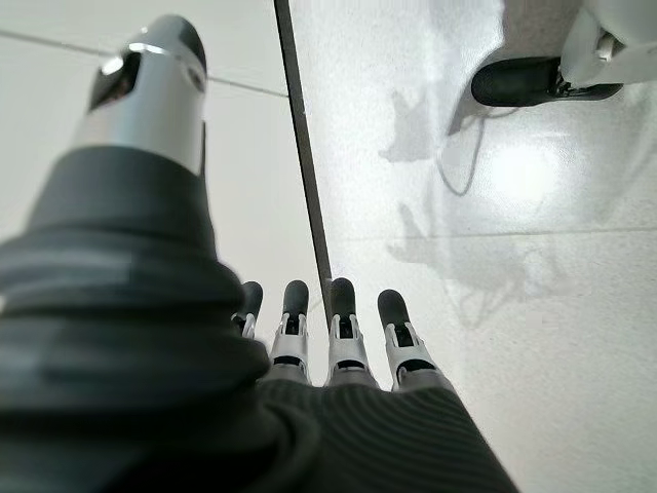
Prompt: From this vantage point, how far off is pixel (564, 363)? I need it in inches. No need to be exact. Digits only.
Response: 23

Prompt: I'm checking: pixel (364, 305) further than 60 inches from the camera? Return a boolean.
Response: False

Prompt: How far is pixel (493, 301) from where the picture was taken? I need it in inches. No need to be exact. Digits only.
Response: 24

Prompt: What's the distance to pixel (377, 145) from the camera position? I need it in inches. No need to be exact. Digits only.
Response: 25

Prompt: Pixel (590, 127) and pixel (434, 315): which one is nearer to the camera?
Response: pixel (590, 127)

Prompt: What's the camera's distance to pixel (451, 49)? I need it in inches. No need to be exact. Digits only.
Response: 21

